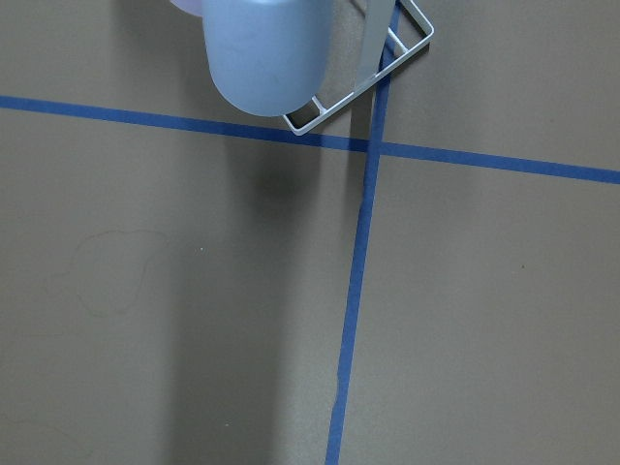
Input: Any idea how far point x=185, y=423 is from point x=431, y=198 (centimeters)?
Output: Around 26.7 centimeters, point to point.
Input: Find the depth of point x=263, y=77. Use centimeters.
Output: I'd estimate 24.6 centimeters.
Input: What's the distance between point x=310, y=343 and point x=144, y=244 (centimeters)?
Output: Approximately 15.6 centimeters.
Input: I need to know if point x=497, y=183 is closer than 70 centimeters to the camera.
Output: yes
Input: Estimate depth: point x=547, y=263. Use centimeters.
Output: That's 35.1 centimeters.
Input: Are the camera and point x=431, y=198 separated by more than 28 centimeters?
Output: yes
